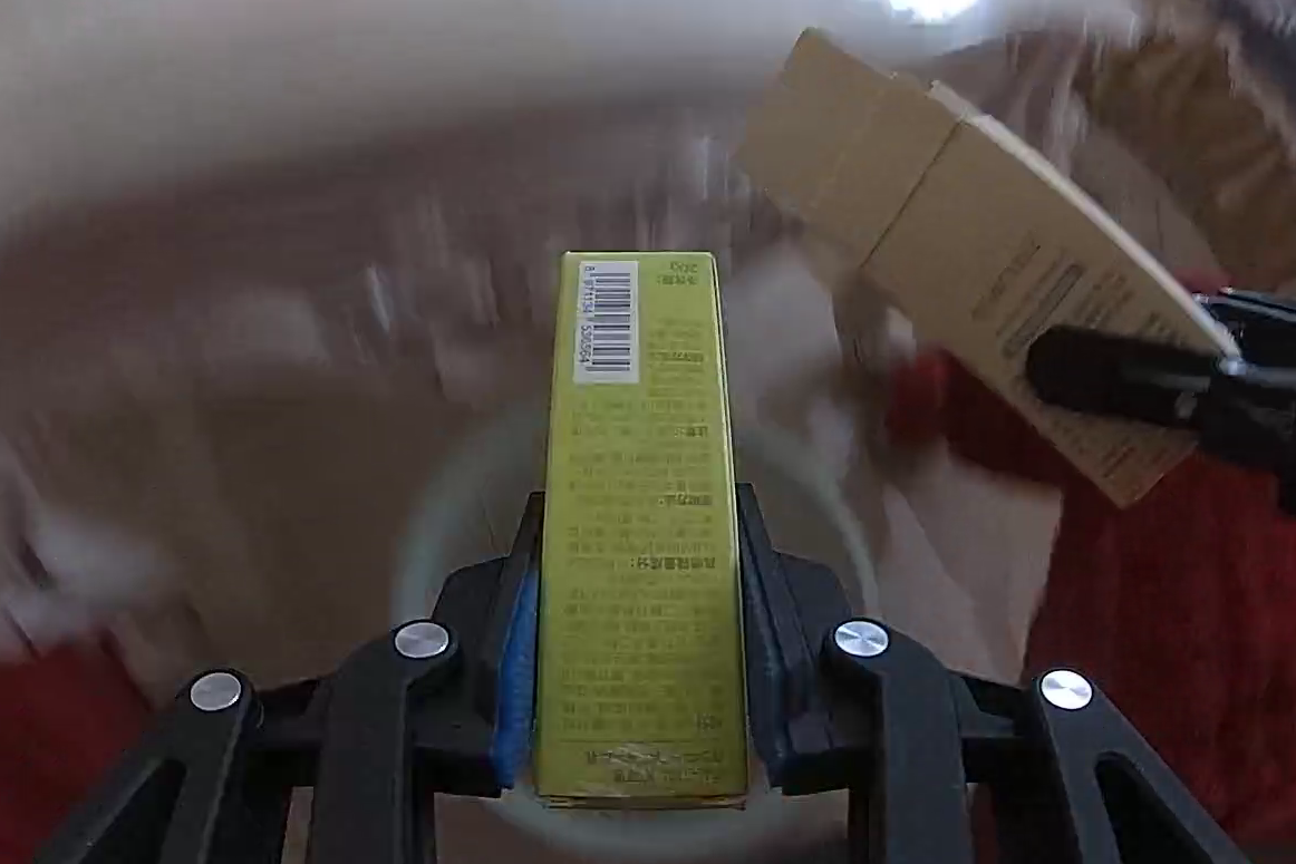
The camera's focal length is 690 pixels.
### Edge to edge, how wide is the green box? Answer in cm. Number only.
2.7

